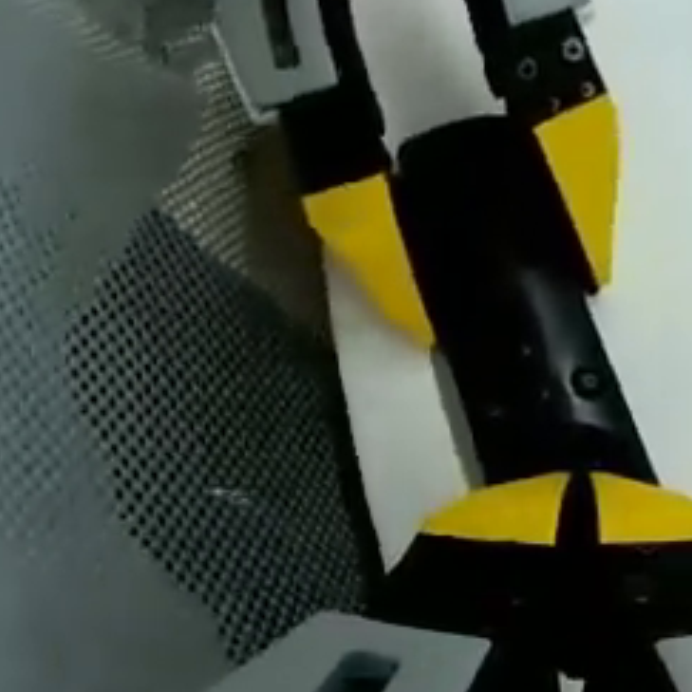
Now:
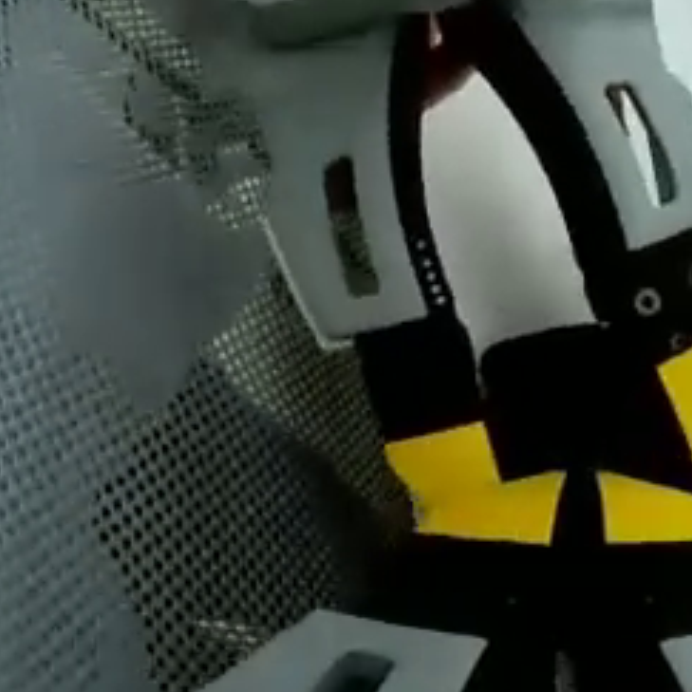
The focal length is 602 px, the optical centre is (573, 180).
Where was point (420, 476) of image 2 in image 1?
[332, 231]
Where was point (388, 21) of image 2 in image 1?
out of view
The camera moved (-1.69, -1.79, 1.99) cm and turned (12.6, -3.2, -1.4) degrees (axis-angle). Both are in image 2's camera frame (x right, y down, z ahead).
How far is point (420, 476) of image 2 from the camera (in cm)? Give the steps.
Same point in image 1: (332, 231)
Lens distortion: too large to triangulate
Depth by eye ≈ 10.5 cm
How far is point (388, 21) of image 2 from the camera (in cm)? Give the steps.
Same point in image 1: out of view, so can't triangulate
Depth by eye ≈ 11.0 cm
